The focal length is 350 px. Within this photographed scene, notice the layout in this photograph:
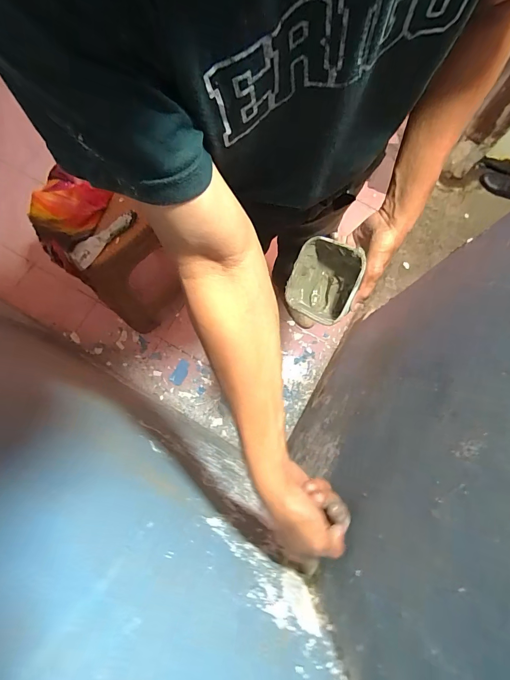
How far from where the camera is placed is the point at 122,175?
253mm

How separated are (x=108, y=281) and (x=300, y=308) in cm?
67.9

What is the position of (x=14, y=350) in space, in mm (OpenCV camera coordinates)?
(-836, 38, 1205)

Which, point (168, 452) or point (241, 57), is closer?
point (241, 57)

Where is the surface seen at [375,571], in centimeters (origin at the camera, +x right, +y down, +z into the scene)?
(11.0, 21.1, 31.6)

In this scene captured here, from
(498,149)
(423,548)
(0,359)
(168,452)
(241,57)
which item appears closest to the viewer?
(241,57)

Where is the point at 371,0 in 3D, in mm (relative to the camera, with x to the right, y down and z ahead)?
(72, -209, 214)

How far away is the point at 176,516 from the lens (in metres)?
0.403

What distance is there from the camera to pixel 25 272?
1365mm

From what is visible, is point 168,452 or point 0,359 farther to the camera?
point 0,359

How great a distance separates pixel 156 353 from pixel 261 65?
114.6 centimetres

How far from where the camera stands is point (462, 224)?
1.365m

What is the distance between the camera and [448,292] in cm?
51.9

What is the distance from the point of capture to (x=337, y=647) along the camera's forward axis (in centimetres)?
30.4

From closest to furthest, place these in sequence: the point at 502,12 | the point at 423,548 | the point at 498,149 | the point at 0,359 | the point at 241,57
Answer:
the point at 241,57 < the point at 423,548 < the point at 502,12 < the point at 0,359 < the point at 498,149

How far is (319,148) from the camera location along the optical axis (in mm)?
342

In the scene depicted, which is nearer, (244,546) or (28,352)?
(244,546)

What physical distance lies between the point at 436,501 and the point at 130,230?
874 millimetres

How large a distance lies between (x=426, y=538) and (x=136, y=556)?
22.8 centimetres

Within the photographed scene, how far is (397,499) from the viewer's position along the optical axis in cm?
34.7

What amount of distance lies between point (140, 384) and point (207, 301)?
40.28 inches

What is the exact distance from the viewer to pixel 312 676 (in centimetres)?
26.0

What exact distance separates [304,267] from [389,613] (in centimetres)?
43.6
